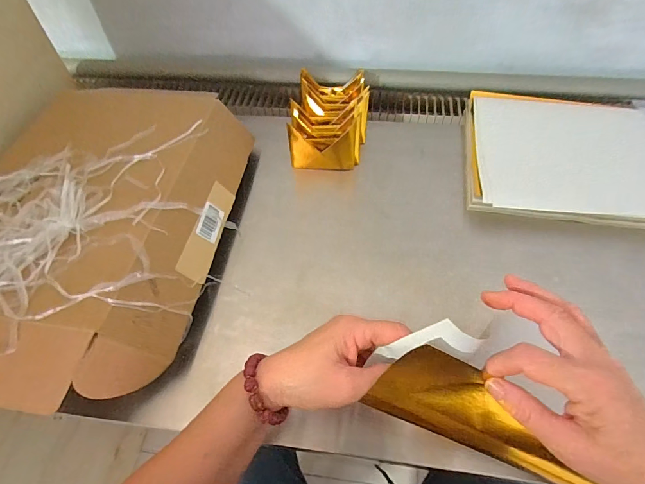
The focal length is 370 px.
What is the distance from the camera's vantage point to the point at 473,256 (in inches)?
18.32

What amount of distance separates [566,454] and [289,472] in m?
0.39

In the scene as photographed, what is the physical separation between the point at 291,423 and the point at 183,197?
0.30 metres

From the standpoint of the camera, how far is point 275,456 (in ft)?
1.68

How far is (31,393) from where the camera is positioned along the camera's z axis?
334 millimetres

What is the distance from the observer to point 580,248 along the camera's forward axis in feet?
1.52

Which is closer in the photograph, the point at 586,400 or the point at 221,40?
the point at 586,400

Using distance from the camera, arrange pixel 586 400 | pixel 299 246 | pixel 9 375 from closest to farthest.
pixel 586 400, pixel 9 375, pixel 299 246

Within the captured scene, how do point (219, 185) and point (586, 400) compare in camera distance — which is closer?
point (586, 400)

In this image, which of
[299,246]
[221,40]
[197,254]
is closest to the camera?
[197,254]

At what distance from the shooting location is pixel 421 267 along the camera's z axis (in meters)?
0.46

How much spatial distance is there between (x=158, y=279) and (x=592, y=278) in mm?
497

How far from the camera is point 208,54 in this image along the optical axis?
26.90 inches

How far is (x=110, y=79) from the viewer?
711mm

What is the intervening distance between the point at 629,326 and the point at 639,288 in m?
0.05

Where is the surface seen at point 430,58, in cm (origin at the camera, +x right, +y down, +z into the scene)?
(18.4, -31.3, 62.4)

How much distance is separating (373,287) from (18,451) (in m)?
0.66

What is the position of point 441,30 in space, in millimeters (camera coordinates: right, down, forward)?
(192, -343, 593)

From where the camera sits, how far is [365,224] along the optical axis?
500 millimetres

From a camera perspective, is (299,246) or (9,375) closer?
(9,375)

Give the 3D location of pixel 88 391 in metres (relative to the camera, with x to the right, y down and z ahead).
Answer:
(-0.223, 0.142, 0.348)

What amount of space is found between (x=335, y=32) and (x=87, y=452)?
3.198 feet

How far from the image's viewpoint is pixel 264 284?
461 millimetres
